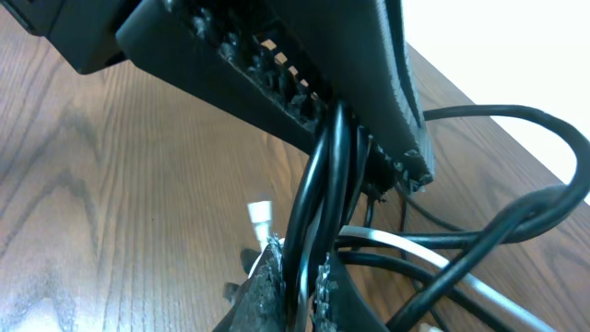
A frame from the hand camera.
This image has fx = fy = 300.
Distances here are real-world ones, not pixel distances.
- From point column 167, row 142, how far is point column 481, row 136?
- Just about 0.421 metres.
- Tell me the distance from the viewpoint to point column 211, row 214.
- It's roughly 0.296 metres from the lens.
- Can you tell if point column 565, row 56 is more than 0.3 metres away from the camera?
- Yes.
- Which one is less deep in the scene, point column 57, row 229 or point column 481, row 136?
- Point column 57, row 229.
